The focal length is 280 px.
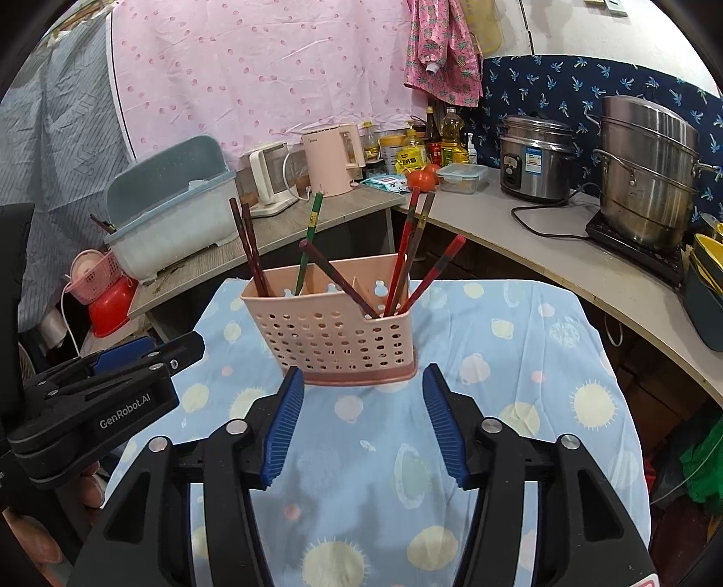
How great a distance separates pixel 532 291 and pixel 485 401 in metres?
0.22

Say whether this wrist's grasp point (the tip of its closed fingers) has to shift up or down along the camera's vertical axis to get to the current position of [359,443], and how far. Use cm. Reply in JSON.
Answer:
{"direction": "down", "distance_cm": 12.0}

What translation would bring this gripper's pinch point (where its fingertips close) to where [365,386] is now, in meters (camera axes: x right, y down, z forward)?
(0.002, 0.070, 0.220)

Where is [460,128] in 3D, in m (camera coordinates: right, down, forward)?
(0.358, -0.652, 0.845)

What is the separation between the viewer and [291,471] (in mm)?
268

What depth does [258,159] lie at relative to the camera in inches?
27.34

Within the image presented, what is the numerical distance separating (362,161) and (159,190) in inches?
26.21

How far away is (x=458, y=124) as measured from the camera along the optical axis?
83.7 centimetres

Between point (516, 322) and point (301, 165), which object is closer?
point (516, 322)

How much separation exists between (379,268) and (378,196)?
0.55 meters

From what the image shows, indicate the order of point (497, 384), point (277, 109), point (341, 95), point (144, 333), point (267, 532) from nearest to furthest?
point (267, 532), point (497, 384), point (144, 333), point (277, 109), point (341, 95)

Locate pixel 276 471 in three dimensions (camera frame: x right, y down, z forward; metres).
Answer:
(-0.027, 0.051, 0.072)

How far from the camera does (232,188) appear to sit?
641 millimetres

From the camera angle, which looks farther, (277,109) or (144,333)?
(277,109)

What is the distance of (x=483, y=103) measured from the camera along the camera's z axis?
89.1 cm

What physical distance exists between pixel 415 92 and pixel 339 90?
0.35 m

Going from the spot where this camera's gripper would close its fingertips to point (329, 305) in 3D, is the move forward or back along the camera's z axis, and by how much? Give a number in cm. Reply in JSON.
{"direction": "forward", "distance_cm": 14.9}

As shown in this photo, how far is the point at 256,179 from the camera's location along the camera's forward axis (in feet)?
2.38

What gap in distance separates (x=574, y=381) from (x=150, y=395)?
1.339 feet

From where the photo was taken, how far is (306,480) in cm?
25.8

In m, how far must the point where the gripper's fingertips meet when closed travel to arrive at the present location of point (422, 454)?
0.19

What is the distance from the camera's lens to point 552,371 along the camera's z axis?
296 millimetres

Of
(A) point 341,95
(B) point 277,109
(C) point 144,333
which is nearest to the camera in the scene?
(C) point 144,333

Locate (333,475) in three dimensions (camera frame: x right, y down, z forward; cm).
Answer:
(-3.2, 18.4, 26.0)

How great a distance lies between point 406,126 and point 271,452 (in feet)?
4.25

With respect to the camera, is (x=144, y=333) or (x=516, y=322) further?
(x=144, y=333)

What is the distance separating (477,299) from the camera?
0.42 metres
